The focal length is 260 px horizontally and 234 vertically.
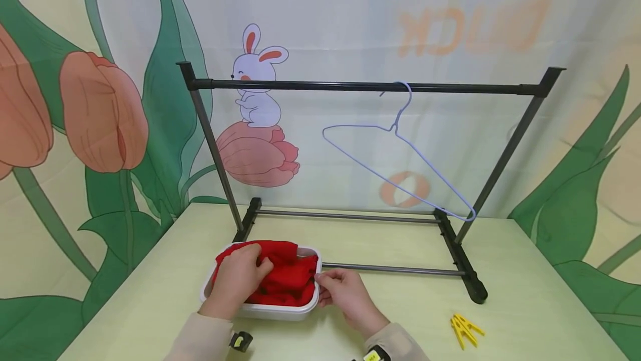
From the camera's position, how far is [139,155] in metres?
0.63

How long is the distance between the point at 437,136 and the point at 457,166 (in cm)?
11.5

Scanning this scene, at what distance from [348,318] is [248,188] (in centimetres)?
51.9

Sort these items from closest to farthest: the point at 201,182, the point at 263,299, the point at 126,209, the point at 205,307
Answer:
the point at 205,307 < the point at 263,299 < the point at 126,209 < the point at 201,182

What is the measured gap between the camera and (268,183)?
2.584ft

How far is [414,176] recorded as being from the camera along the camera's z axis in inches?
28.56

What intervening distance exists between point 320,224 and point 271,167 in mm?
232

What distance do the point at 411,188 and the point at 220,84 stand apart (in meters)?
0.56

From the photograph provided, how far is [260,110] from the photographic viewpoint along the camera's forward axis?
2.093 feet

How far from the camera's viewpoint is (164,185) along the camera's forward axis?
29.01 inches

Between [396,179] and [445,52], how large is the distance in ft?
1.13

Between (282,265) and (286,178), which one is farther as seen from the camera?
(286,178)

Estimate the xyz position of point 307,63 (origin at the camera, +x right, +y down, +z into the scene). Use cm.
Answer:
(-2.8, -27.8, 55.2)

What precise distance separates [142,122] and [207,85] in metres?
0.30

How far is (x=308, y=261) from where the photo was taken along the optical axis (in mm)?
526

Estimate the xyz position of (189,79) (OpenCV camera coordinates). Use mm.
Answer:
(-224, -193, 444)

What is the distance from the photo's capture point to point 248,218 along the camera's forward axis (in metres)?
0.74

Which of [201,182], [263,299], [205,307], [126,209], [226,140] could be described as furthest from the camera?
[201,182]

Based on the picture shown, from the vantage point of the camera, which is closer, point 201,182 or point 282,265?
point 282,265

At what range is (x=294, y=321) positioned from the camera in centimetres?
50.9

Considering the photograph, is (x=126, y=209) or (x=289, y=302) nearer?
(x=289, y=302)

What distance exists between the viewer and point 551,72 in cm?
41.3

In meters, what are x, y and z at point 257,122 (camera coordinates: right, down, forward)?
(-0.159, -0.166, 0.657)
